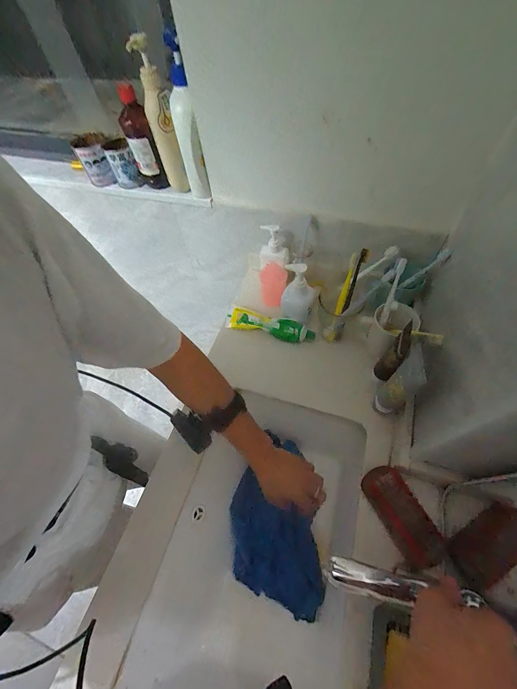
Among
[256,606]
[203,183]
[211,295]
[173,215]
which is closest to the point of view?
[256,606]

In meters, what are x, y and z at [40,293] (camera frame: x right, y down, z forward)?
(-0.162, -0.038, 0.208)

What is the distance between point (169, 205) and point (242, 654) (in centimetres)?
86.7

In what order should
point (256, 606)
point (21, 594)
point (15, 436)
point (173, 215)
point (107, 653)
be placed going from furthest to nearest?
point (173, 215), point (256, 606), point (107, 653), point (21, 594), point (15, 436)

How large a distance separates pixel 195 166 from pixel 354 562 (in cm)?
71.0

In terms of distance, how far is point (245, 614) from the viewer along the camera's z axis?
18.26 inches

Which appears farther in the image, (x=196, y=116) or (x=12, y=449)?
(x=196, y=116)

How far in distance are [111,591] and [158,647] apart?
0.104m

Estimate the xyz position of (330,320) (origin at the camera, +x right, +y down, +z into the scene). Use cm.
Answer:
(14.5, -4.9, 56.6)

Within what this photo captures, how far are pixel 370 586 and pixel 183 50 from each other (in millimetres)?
762

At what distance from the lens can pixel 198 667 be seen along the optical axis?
1.334 feet

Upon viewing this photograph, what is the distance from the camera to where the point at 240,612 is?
46.5cm

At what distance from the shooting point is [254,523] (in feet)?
1.754

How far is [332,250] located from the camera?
2.175 feet

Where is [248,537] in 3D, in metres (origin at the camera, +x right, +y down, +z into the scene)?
(-0.018, 0.362, 0.525)

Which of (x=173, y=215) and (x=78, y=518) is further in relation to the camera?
(x=173, y=215)

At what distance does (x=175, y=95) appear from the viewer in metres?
0.504

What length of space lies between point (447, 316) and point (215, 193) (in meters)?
0.550

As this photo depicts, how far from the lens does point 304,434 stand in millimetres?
595

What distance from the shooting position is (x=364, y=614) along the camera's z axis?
1.514 ft

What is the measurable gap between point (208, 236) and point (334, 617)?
801mm

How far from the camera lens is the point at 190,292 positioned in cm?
91.1

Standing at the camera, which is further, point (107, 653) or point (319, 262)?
point (319, 262)
